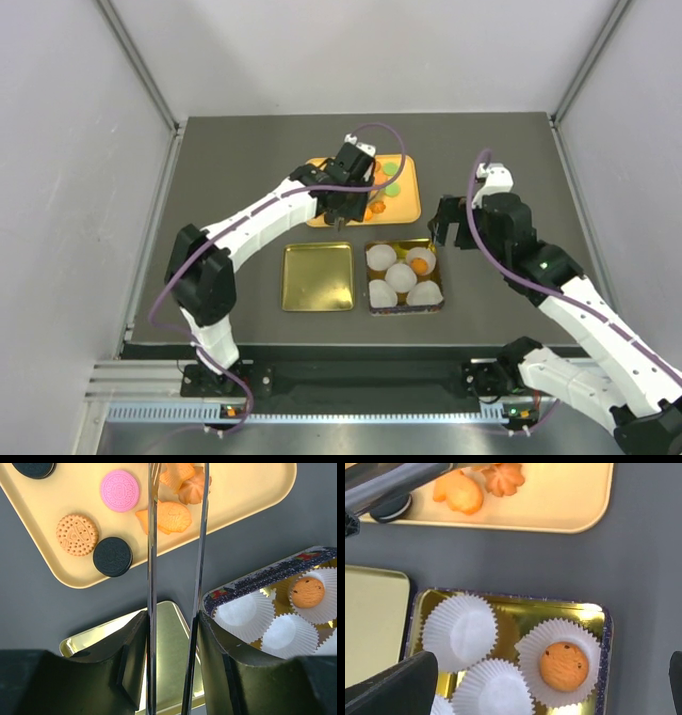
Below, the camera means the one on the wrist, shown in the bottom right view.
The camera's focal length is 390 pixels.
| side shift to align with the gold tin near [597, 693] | right 3.1cm |
